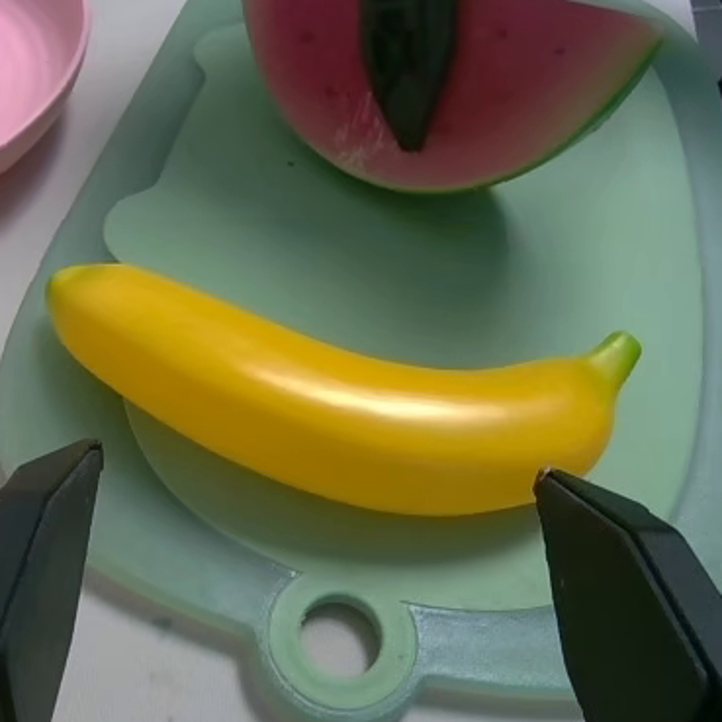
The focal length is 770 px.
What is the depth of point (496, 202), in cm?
27.1
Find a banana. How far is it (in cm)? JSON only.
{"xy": [355, 398], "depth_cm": 18.7}
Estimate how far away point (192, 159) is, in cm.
27.3
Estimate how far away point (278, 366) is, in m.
0.190
